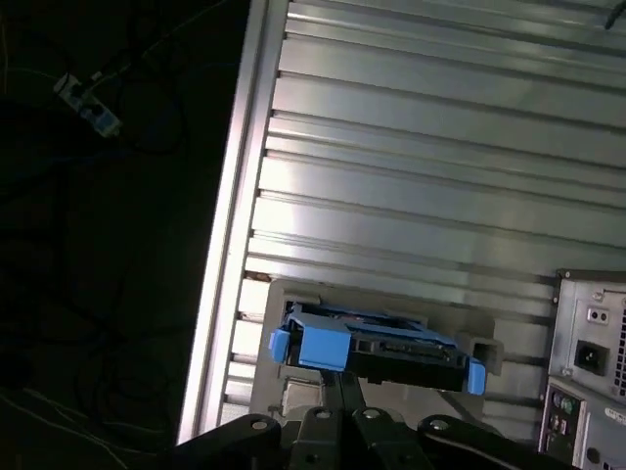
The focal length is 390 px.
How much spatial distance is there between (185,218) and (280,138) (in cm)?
90.2

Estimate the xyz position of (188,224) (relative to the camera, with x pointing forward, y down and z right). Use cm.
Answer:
(120.1, -4.8, -38.8)

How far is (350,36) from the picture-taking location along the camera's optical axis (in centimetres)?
38.4

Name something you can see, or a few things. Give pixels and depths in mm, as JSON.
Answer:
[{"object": "computer case", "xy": [587, 372], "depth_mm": 334}, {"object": "ribbed metal counter", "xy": [411, 147], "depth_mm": 380}, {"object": "disk", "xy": [378, 343], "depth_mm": 217}, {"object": "grey holder", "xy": [284, 300], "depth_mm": 329}]

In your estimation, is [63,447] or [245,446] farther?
[63,447]

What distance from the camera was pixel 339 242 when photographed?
37.5 cm

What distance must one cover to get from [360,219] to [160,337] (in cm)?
101.0

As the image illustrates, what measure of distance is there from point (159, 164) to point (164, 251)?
27.0 centimetres

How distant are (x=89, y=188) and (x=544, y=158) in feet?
4.04

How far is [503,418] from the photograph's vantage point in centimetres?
37.0

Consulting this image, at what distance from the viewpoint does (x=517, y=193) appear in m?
0.38

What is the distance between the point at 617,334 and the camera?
1.019 ft

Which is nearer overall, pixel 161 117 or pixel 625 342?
pixel 625 342

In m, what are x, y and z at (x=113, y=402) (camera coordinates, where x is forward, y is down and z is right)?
(1.181, 0.502, -0.614)

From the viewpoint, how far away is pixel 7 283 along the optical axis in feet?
3.84

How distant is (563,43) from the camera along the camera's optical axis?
15.27 inches

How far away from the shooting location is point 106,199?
1193mm

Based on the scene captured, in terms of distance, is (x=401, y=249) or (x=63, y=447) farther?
(x=63, y=447)
